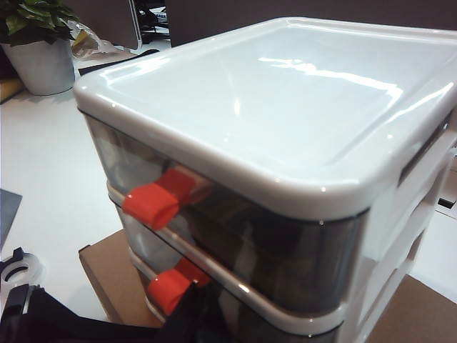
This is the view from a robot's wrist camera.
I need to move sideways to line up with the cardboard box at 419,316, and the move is 13 cm right.
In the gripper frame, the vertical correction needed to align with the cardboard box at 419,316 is 10 cm down.
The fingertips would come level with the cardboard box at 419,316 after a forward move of 7 cm.
